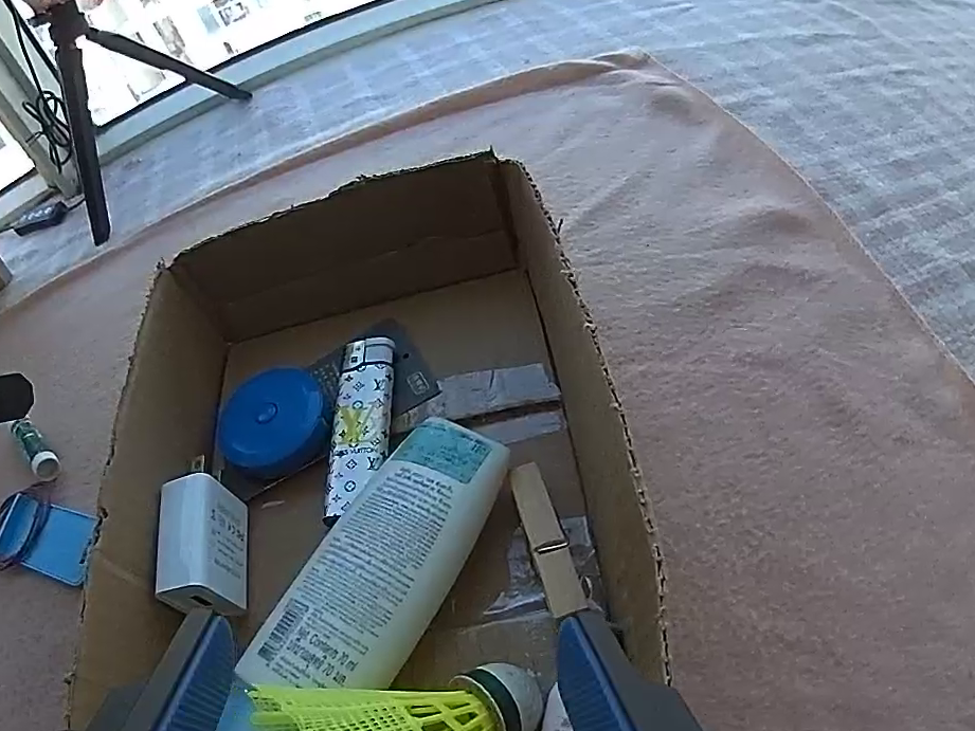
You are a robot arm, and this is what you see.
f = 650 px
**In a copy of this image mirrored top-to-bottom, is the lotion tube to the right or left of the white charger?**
Right

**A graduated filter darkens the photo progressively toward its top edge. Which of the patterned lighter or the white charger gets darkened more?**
The patterned lighter

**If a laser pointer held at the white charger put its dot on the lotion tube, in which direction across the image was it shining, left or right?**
Right

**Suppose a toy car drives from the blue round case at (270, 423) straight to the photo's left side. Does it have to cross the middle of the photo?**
No

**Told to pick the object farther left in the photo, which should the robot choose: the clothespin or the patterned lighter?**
The patterned lighter

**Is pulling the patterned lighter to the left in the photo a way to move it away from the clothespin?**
Yes

